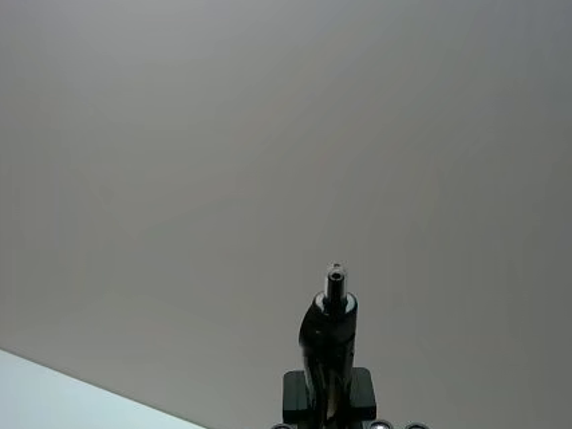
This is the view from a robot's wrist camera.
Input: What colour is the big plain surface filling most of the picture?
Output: Grey
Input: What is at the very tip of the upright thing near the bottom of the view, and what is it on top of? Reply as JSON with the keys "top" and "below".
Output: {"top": "narrow shiny metal tip", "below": "dark glossy body"}
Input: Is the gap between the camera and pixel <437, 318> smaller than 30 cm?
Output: no
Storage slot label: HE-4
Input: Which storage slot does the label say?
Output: The label says storage slot HE-4.
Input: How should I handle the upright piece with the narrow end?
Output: Hold it by its wider body and avoid knocking or pressing on the narrow end.
